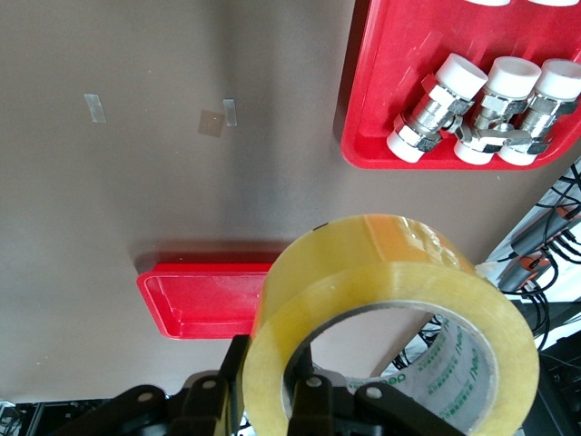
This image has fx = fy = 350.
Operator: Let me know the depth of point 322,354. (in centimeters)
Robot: 89.8cm
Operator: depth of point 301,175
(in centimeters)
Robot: 43.5cm
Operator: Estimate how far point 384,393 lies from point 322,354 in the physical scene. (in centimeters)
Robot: 84.2cm
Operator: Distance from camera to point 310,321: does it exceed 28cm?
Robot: no
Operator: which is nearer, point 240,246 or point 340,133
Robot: point 340,133
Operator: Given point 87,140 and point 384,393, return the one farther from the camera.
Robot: point 87,140
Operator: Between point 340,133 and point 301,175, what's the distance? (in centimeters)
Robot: 7.5cm
